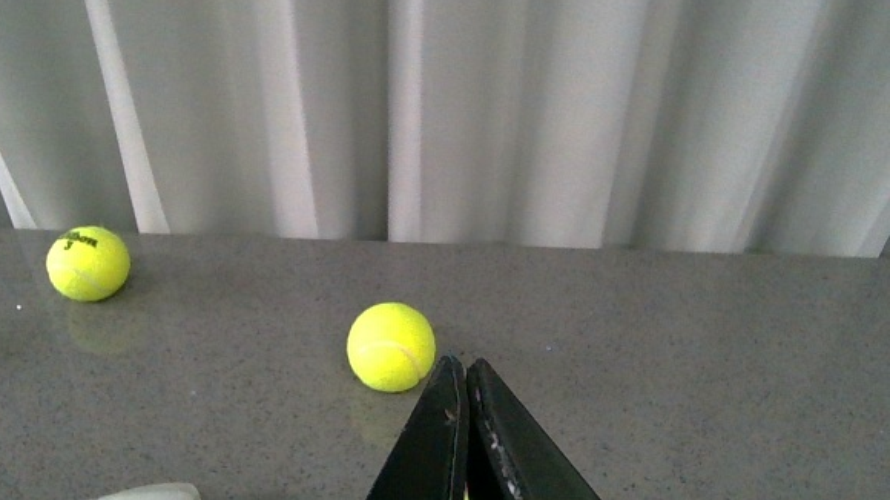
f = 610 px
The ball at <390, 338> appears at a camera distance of 45.2 centimeters.
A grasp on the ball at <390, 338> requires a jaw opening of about 6.6 centimeters.
